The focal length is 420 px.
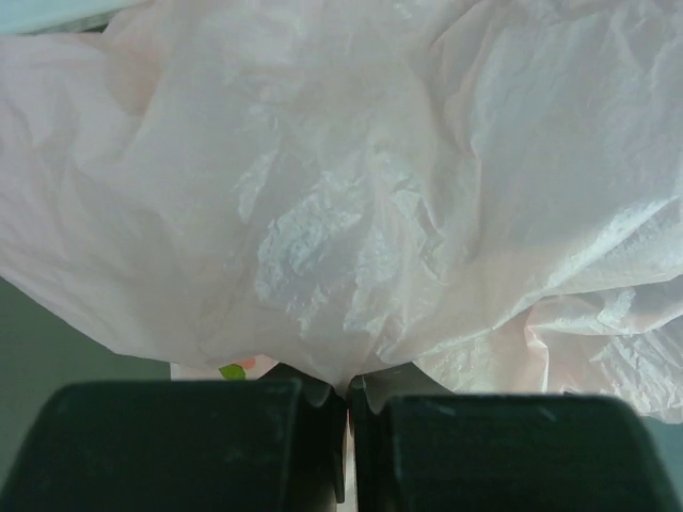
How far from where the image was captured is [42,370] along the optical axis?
23.8 centimetres

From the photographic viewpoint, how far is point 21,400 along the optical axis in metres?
0.235

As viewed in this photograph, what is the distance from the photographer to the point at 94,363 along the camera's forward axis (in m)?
0.250

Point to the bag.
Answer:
[353,193]

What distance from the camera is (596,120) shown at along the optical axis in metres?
0.155

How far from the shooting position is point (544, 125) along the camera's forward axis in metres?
0.156
